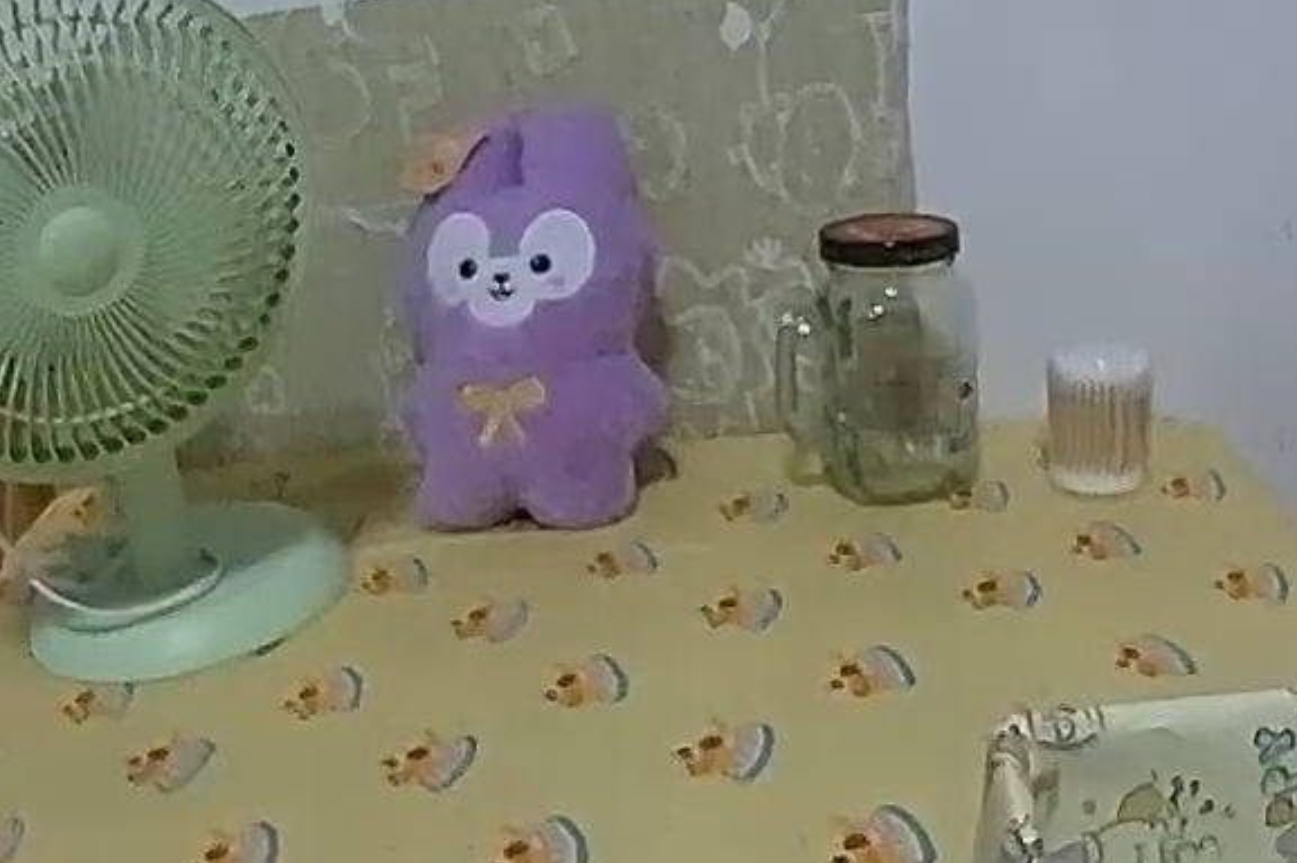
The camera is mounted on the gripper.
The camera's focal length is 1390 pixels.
- If a scanner bar swept this photo starting at its right side, which would it pass over sooner, the green desk fan or the purple plush bunny?
= the purple plush bunny
- If a cover slid in from the right edge of the image, would the green desk fan be hidden after or before the purple plush bunny?
= after
- Lowering the maximum range of a depth filter until one of the purple plush bunny or the green desk fan is dropped, which goes first?
= the purple plush bunny
- Cutting away the image from the bottom up, is the purple plush bunny gone before the green desk fan?
= yes
